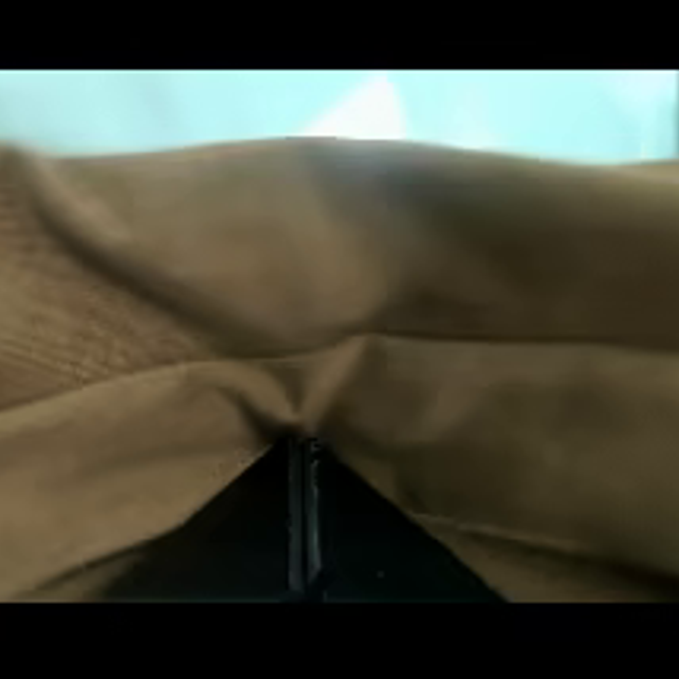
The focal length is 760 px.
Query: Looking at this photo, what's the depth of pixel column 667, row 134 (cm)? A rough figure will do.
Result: 39 centimetres
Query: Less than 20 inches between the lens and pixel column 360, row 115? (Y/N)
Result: Y
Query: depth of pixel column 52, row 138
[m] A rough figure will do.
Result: 0.17 metres
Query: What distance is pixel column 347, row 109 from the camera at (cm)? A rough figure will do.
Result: 23 centimetres
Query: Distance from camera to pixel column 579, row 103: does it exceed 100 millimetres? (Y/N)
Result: Y
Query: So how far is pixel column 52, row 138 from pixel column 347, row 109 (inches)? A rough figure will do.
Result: 4 inches
